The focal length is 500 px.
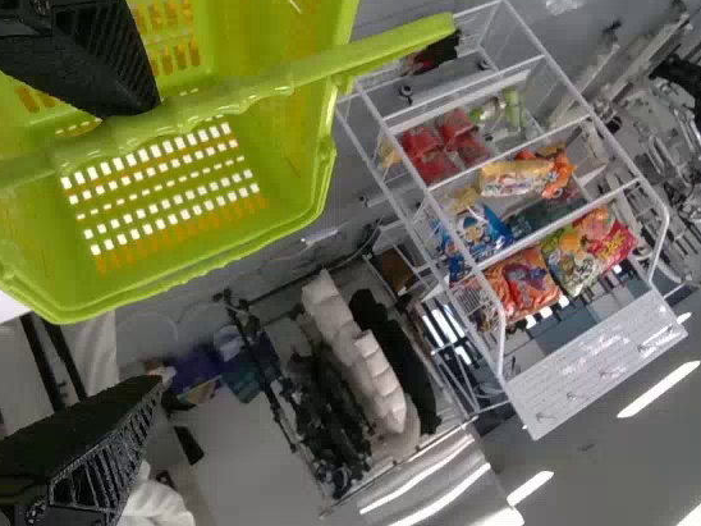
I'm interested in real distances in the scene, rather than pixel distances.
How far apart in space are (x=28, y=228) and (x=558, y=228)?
162.0 centimetres

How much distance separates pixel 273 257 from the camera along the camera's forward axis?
128.43 inches

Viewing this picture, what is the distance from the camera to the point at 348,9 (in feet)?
0.921

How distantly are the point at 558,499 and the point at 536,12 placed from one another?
4.275 m

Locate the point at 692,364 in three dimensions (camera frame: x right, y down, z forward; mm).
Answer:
(4001, 1183, 5753)

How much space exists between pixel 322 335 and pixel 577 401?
2.105 metres

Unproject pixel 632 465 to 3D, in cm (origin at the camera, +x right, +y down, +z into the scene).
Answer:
(256.1, 183.6, 449.3)

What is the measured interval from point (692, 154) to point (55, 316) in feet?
11.799

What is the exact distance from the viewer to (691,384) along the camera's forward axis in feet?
17.592

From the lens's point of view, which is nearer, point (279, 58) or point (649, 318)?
point (279, 58)

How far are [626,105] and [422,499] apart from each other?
10.950ft

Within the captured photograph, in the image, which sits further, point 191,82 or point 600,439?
point 600,439

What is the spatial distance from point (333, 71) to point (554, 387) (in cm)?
155.8

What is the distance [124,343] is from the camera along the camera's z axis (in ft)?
10.610

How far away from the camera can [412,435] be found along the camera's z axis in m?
3.298

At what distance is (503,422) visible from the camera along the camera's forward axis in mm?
8085

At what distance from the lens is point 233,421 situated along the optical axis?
16.015 feet

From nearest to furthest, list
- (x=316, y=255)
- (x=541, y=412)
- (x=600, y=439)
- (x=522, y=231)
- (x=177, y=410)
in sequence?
(x=541, y=412) < (x=522, y=231) < (x=316, y=255) < (x=177, y=410) < (x=600, y=439)

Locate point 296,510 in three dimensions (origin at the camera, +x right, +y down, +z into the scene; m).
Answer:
(-0.514, 2.351, 4.806)

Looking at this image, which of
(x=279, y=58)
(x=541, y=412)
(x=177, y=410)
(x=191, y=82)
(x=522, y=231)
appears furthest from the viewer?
(x=177, y=410)

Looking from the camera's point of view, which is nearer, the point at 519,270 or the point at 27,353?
the point at 519,270

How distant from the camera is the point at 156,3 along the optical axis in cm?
42.6

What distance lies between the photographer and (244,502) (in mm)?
4767
